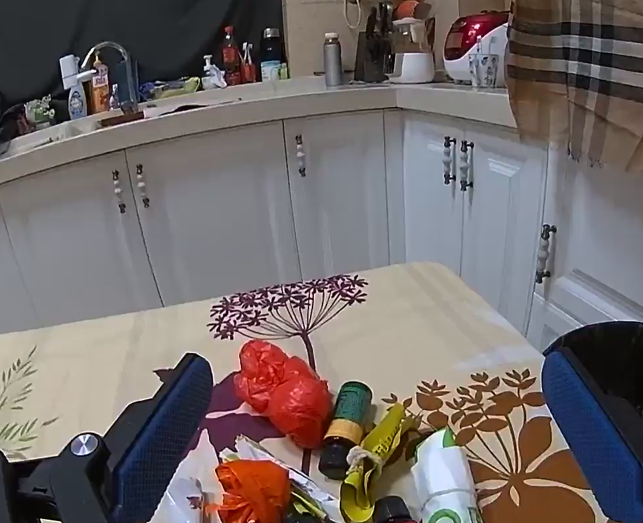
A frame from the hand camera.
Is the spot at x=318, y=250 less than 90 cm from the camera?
No
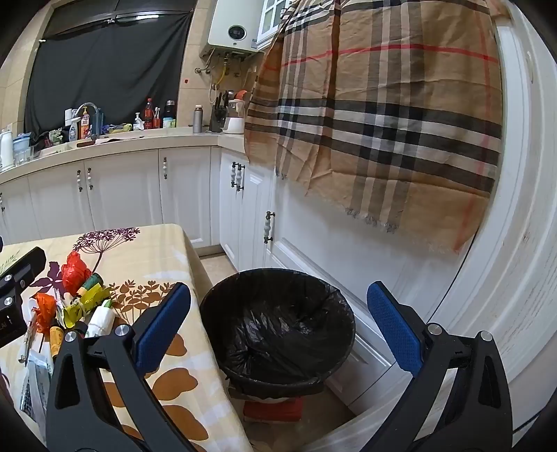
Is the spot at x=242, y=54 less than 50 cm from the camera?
No
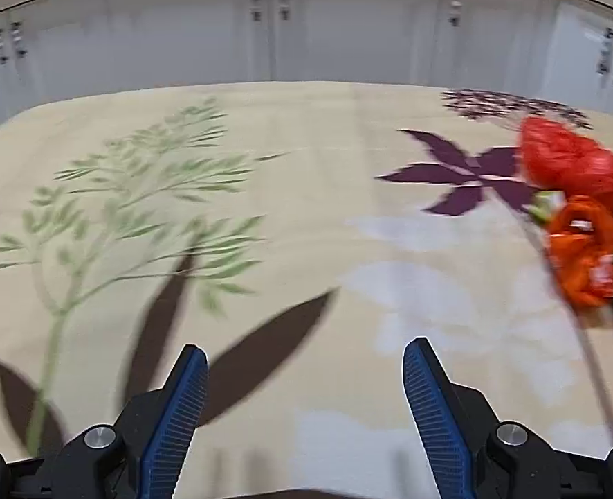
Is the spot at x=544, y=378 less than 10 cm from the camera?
No
